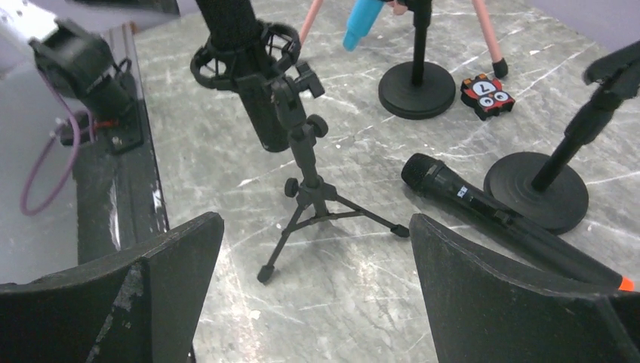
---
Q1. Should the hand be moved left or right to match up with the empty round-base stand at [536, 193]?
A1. right

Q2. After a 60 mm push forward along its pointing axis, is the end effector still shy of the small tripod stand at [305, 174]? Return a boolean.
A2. true

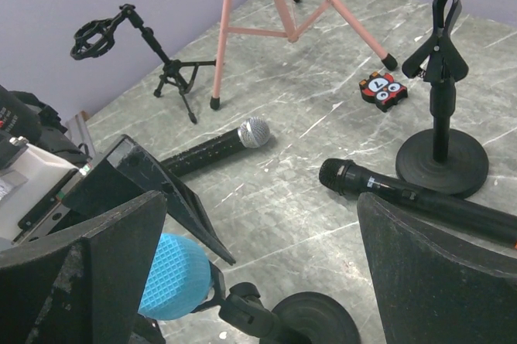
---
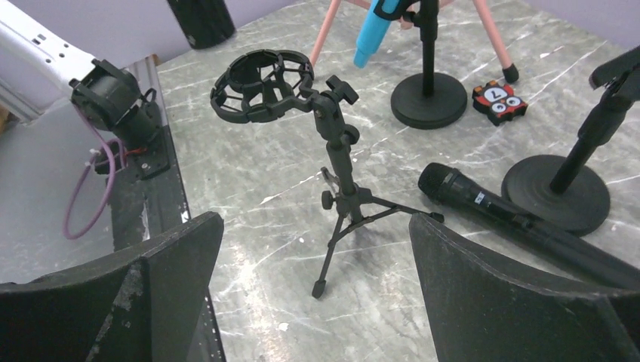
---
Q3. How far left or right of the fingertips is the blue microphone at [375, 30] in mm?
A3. 68 mm to the right

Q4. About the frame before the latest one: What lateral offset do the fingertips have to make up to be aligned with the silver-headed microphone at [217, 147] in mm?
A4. 89 mm to the left

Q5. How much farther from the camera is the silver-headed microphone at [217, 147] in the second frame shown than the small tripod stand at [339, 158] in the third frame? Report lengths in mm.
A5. 267 mm

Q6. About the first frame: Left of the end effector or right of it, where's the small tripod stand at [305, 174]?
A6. left

